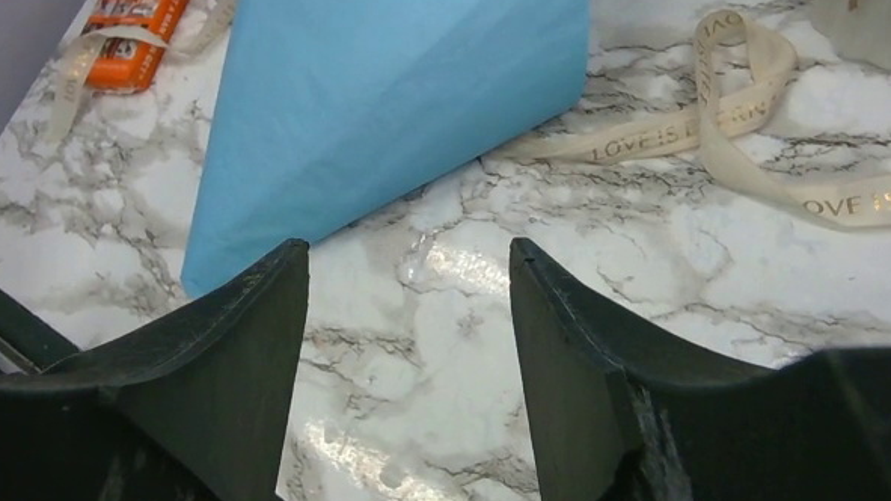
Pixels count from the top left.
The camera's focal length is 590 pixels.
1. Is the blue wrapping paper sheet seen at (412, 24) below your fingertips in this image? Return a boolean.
False
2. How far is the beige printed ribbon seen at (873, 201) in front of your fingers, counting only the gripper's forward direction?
Approximately 9.9 centimeters
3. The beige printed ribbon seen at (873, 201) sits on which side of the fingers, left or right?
Right
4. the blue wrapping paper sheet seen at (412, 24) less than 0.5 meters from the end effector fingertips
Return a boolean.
True
